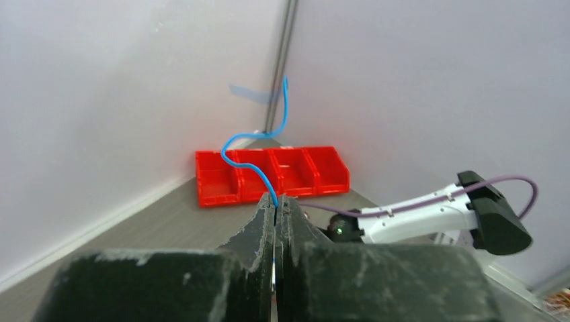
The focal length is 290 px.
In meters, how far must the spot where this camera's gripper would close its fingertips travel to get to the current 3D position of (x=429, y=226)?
0.411

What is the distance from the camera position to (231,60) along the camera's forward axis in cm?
83.7

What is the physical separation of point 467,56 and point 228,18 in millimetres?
601

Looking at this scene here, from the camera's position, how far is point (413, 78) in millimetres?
791

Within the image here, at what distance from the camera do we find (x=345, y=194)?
3.286 feet

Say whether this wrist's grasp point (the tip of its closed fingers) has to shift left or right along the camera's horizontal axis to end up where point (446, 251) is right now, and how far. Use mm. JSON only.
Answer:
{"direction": "right", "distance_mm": 22}

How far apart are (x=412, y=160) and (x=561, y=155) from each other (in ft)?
1.112

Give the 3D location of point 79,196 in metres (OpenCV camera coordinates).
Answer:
(-0.476, 0.080, 0.668)

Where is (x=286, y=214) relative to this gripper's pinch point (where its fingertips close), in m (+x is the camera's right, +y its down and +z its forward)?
(0.004, 0.001, -0.040)

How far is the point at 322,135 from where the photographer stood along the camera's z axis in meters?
1.066

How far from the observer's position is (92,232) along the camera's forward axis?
72.9cm

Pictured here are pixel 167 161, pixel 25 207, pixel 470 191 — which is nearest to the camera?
pixel 470 191

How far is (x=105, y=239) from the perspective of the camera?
0.723 m

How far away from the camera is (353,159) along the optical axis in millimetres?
1031

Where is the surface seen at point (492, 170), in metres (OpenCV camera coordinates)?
(0.558, 0.023, 0.775)

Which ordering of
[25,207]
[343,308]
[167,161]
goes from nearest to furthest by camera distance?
[343,308], [25,207], [167,161]

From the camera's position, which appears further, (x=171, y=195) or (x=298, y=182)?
(x=298, y=182)

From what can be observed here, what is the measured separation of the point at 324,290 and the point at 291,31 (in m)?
1.019

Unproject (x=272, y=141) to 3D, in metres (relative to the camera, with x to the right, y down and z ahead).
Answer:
(-0.050, -0.079, 1.165)

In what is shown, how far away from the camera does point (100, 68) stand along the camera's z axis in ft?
1.830

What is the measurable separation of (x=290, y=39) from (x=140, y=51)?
1.682 ft

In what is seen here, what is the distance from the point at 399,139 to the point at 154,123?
2.305 feet

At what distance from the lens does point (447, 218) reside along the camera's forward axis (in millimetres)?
456

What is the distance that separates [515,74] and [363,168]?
1.631 feet

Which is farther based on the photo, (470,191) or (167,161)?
(167,161)

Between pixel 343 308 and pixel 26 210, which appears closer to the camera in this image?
pixel 343 308

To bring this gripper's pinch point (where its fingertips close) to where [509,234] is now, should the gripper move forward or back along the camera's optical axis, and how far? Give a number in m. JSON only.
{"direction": "forward", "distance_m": 0.291}
